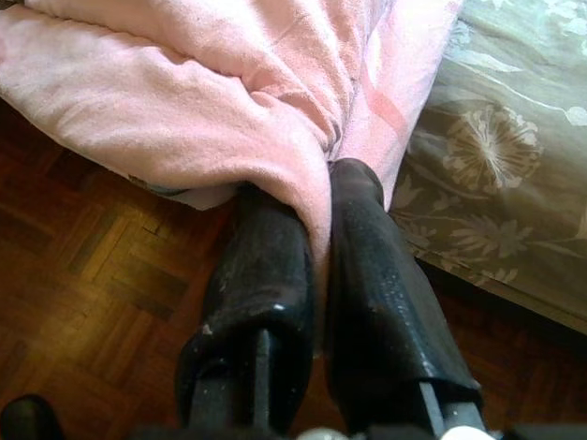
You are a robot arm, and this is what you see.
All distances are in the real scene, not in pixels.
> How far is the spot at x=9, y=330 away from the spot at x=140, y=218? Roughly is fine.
27 centimetres
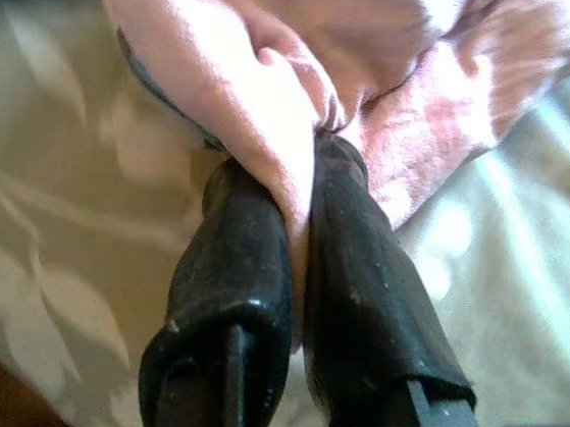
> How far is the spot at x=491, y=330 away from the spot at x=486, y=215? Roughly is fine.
3 centimetres
